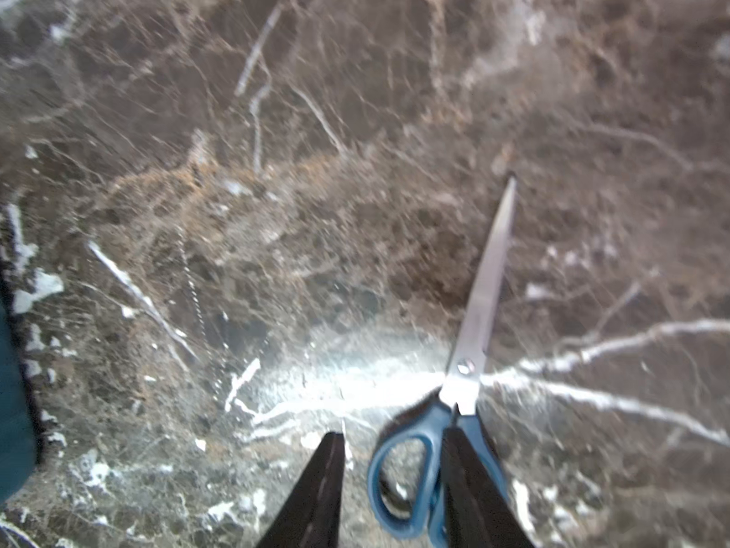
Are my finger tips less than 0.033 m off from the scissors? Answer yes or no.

No

